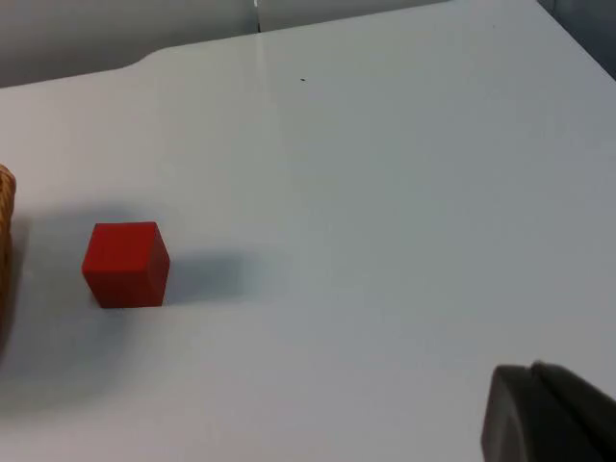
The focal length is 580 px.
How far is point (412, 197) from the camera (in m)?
0.551
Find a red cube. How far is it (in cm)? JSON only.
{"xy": [125, 269], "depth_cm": 44.5}
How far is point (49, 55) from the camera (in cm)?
75.3
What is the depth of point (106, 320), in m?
0.478
